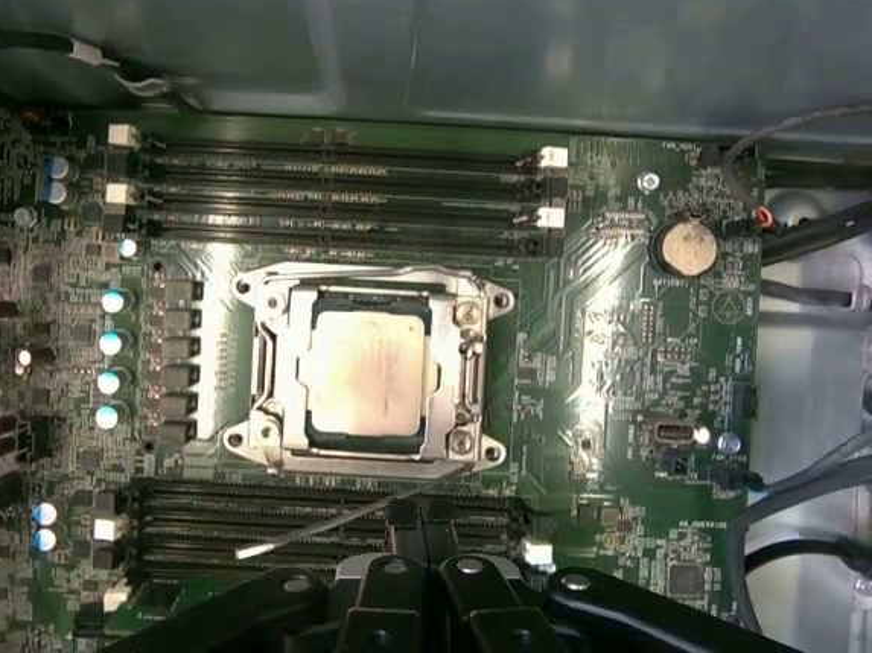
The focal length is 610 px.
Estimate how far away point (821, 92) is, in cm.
17.4
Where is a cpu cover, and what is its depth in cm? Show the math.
Location: (474, 364)
Endpoints: (353, 476), (364, 266)
Apparent size = √((364 − 353)² + (476 − 266)²) = 210 px
Actual size ≈ 7.6 cm
Depth = focal length × actual size ÷ apparent size = 610 × 7.6 ÷ 210 = 22.1 cm
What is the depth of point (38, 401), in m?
0.219
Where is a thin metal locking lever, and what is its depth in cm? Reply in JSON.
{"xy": [324, 525], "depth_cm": 21.7}
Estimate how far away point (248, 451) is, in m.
0.219
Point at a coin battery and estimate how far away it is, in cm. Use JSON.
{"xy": [685, 242], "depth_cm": 21.5}
